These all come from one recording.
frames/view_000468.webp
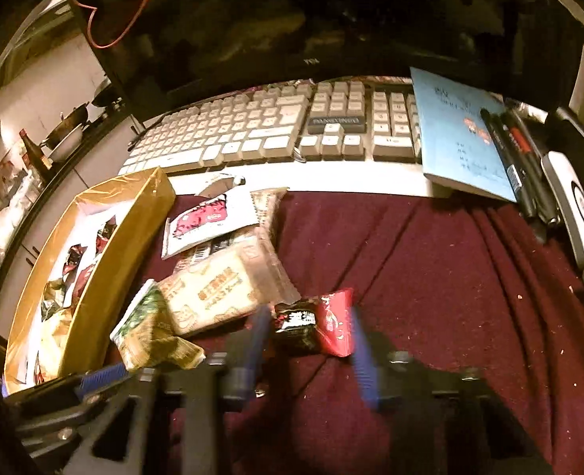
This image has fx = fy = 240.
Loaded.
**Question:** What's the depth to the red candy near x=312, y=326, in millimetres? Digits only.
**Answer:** 114

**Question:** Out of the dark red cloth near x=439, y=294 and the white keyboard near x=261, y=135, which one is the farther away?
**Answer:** white keyboard

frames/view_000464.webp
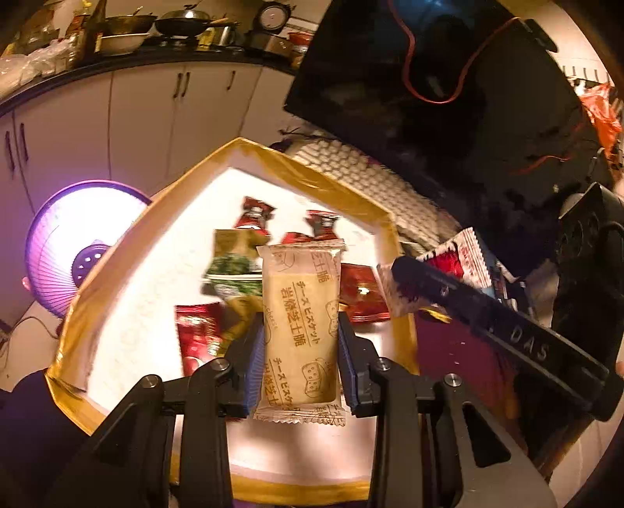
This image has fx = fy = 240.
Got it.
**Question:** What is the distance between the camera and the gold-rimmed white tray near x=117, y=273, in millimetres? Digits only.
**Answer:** 128

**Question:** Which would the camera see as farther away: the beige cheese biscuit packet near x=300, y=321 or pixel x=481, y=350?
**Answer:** pixel x=481, y=350

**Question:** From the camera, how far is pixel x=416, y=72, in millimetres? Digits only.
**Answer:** 271

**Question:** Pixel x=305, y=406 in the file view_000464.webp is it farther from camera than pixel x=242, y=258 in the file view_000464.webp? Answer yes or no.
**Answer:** no

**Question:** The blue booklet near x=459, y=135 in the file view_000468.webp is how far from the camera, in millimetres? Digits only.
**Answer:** 156

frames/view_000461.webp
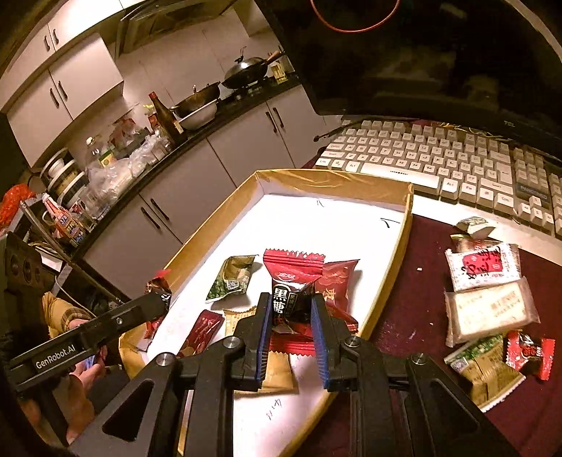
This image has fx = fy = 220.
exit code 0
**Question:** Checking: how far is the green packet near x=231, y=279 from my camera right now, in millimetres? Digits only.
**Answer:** 227

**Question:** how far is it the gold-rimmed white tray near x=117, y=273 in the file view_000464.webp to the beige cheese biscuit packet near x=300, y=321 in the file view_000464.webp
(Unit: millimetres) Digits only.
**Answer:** 127

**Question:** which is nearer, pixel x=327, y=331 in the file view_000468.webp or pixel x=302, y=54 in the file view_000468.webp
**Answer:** pixel x=327, y=331 in the file view_000468.webp

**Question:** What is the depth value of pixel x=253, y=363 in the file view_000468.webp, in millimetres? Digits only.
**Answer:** 78

